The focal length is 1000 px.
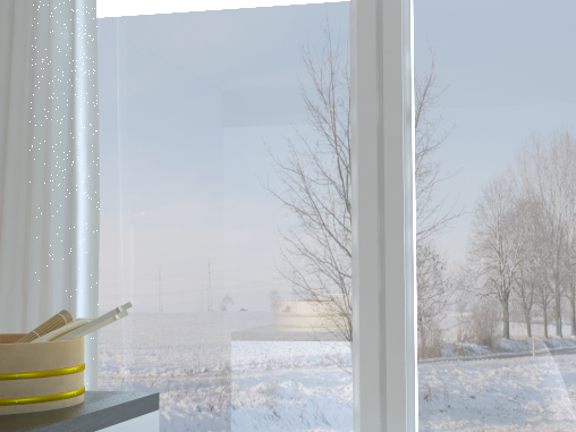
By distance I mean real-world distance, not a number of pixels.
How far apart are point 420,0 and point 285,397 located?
4.65 ft

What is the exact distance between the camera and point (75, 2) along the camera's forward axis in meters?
3.52

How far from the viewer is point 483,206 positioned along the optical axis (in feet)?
10.7

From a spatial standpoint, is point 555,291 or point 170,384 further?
point 170,384

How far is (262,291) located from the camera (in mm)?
3454

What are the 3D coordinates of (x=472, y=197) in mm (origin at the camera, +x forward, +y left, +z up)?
(3274, -607, 60)

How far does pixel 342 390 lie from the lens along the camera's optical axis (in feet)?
11.0

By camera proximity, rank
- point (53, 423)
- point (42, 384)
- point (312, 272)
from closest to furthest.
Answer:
1. point (53, 423)
2. point (42, 384)
3. point (312, 272)

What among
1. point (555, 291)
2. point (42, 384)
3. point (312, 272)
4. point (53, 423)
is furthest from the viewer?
point (312, 272)

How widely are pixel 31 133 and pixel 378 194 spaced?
122 centimetres

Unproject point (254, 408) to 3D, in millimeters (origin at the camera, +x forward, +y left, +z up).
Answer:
(3440, 112, -657)

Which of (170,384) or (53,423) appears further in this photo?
(170,384)

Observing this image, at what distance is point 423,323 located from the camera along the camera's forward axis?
3.30m

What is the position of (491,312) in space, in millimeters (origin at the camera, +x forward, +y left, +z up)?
(3238, -663, -314)

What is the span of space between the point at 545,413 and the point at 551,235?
57 cm

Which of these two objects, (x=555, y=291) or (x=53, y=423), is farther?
(x=555, y=291)

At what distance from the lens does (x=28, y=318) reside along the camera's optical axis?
3.46 meters

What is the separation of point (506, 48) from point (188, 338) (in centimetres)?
147

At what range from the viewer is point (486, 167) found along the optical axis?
327cm

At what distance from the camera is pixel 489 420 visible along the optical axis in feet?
10.6

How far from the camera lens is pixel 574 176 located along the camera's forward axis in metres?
3.19

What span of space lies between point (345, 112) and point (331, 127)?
0.07 metres

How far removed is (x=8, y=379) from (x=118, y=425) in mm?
258
